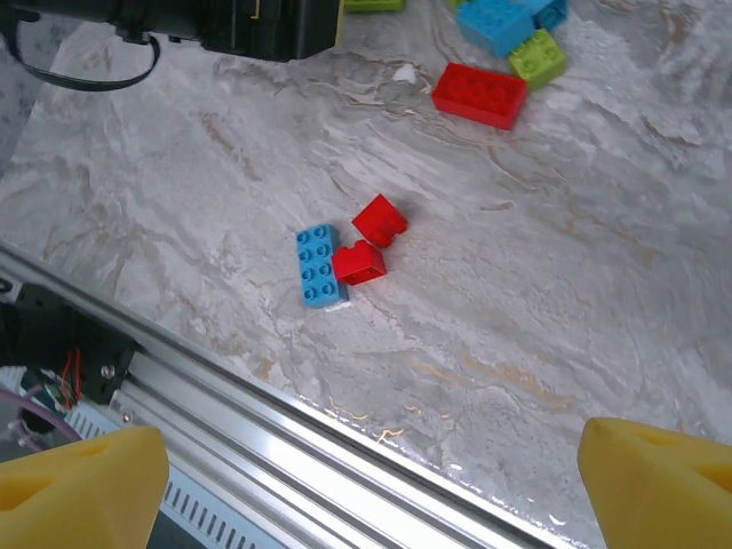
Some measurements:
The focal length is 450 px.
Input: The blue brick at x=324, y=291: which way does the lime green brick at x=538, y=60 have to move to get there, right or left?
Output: left
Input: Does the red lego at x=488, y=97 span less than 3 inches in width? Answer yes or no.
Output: yes
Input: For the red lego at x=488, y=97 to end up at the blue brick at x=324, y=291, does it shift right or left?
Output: left
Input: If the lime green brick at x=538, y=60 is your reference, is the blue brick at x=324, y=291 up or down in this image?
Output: down
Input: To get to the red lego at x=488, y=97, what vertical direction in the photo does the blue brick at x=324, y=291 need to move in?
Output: up
